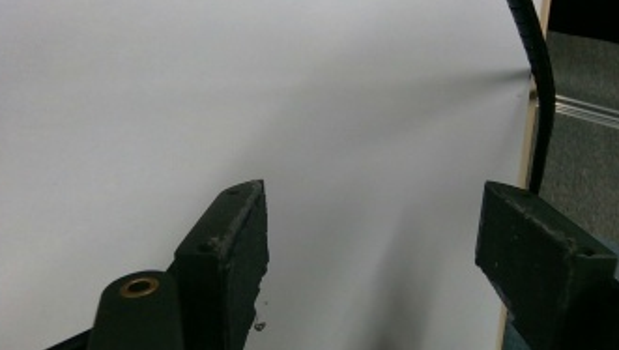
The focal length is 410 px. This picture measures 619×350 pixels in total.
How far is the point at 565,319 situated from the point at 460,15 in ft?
0.904

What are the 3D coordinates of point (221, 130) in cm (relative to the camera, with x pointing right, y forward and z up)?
(-4.5, 21.6, 2.3)

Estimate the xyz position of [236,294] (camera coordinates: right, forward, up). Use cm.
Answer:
(-1.4, 7.8, -2.3)

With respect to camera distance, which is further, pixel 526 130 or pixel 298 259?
pixel 526 130

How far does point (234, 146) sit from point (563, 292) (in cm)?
16.6

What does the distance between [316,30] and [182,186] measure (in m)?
0.150

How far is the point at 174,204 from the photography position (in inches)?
7.24

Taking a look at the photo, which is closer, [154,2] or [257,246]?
[257,246]

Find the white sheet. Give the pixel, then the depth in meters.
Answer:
[223, 73], 0.248 meters

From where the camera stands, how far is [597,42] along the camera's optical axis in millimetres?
1533

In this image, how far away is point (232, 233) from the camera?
8.0 cm

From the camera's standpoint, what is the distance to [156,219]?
0.586 feet

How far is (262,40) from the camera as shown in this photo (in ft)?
0.895

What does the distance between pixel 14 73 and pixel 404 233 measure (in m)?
0.244

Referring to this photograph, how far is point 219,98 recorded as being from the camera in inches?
9.18

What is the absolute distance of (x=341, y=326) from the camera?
14.5 centimetres

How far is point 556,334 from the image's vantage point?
6.9 cm

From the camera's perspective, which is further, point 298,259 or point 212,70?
point 212,70
